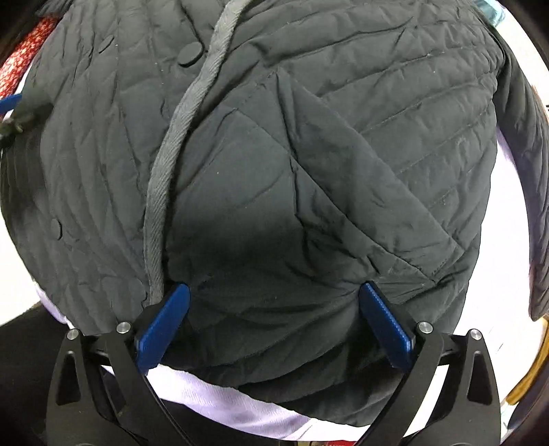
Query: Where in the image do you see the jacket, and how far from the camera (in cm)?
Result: (308, 154), 8.3 centimeters
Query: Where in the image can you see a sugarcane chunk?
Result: I don't see a sugarcane chunk.
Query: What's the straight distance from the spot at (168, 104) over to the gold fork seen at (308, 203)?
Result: No gold fork in view, so I can't say.
